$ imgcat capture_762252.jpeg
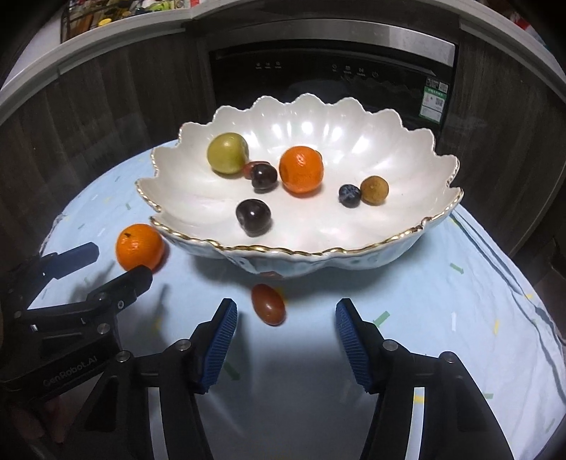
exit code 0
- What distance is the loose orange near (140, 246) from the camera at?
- 147 mm
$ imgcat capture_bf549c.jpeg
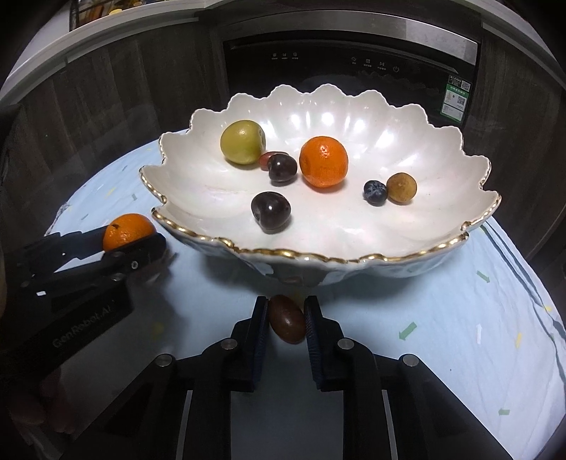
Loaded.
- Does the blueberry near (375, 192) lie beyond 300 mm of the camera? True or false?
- False
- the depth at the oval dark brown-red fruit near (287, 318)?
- 112 mm
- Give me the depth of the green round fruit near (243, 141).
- 190 mm
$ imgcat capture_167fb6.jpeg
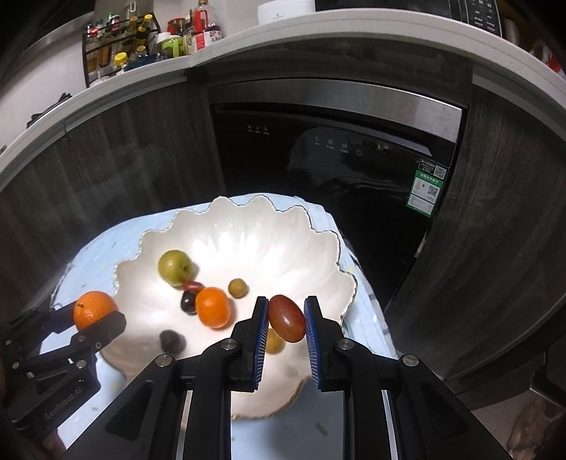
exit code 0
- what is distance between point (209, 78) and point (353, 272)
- 582 mm
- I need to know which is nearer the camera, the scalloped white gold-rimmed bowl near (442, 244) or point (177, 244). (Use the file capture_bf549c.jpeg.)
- The scalloped white gold-rimmed bowl near (442, 244)
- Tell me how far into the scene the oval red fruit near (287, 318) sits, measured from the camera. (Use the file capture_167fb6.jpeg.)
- 113 mm
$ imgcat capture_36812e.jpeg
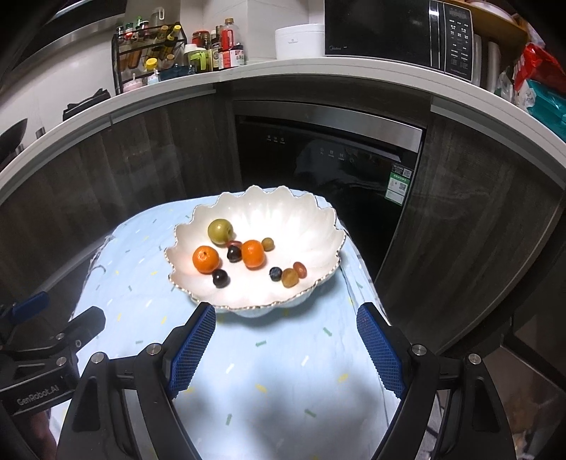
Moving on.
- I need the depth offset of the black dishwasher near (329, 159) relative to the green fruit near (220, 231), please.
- 119 mm
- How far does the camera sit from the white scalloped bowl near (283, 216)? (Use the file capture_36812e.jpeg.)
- 427 mm
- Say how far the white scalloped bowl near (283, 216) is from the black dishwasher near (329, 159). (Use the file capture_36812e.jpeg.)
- 201 mm
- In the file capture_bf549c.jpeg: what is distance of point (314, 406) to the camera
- 90 mm
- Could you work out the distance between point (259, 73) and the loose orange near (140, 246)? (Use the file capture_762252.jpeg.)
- 491 mm
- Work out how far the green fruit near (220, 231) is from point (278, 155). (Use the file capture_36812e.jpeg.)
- 351 mm
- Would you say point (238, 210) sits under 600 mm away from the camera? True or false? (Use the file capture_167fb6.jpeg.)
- True
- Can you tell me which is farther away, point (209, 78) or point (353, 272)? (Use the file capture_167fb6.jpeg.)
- Point (209, 78)
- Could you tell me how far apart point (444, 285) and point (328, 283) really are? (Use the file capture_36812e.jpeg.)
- 331 mm
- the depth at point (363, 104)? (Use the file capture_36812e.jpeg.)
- 356 mm
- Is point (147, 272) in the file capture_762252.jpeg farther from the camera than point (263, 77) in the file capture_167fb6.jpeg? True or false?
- False
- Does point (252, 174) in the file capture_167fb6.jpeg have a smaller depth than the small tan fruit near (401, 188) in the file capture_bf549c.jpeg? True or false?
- False
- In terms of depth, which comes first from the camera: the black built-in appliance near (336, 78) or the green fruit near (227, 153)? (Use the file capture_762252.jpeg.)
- The green fruit
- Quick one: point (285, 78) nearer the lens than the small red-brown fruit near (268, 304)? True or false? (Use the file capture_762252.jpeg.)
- False
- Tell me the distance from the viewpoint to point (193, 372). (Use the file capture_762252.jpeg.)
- 60 mm
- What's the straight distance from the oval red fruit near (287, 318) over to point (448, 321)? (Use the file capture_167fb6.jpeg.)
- 430 mm
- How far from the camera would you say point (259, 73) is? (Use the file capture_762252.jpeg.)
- 405 mm
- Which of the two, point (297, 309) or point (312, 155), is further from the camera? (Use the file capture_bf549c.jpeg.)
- Point (312, 155)
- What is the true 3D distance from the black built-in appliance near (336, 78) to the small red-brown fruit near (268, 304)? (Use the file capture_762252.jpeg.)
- 442 mm
